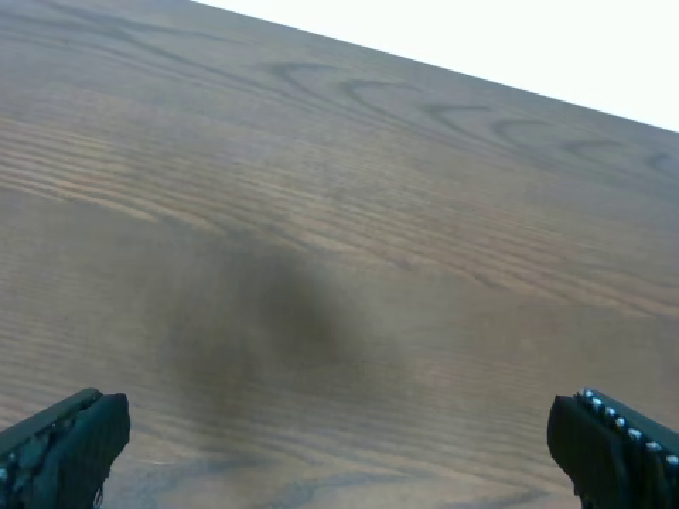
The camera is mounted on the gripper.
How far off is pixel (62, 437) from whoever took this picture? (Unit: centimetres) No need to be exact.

8 cm.

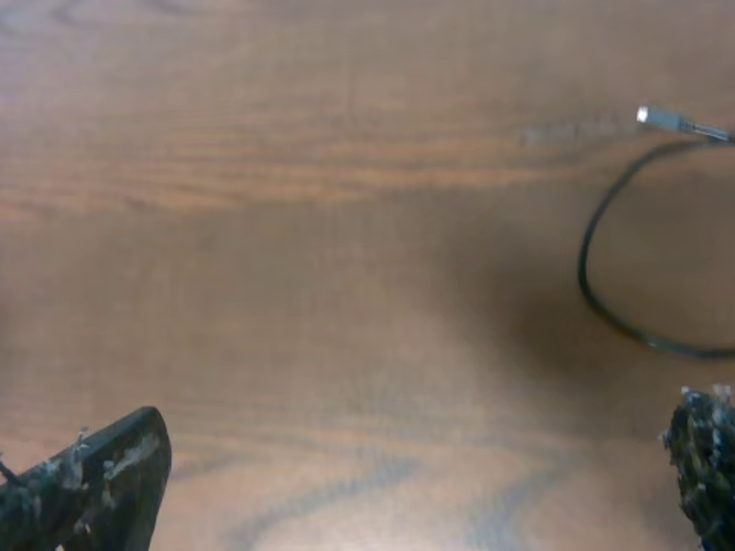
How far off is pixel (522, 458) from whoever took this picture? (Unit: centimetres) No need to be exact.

27 cm.

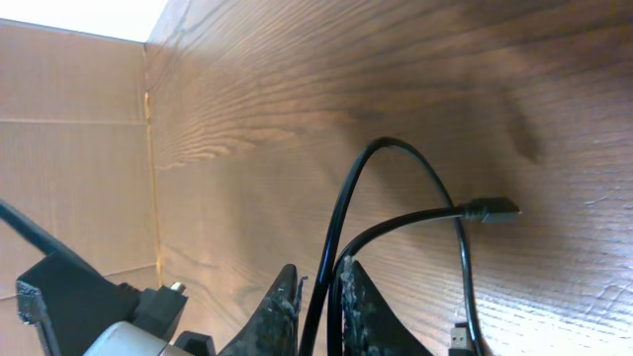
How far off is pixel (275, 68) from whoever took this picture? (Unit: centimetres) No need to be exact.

35 cm.

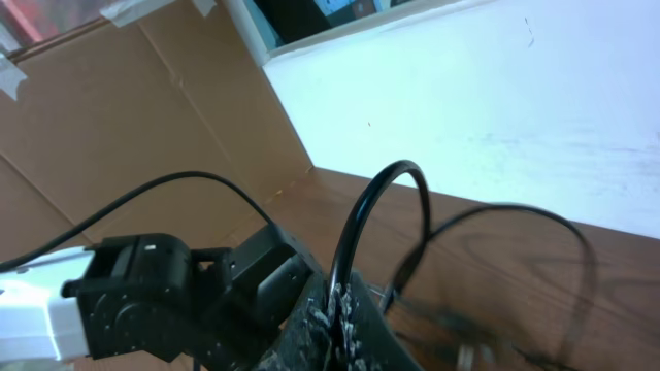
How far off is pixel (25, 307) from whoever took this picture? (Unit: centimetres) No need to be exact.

19 cm.

